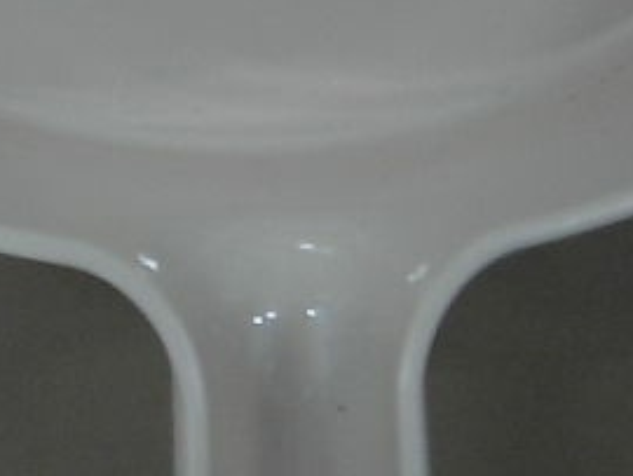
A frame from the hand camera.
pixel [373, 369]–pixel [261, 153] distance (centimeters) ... 4
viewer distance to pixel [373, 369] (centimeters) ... 14
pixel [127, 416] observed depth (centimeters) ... 20
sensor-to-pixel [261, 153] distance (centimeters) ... 17
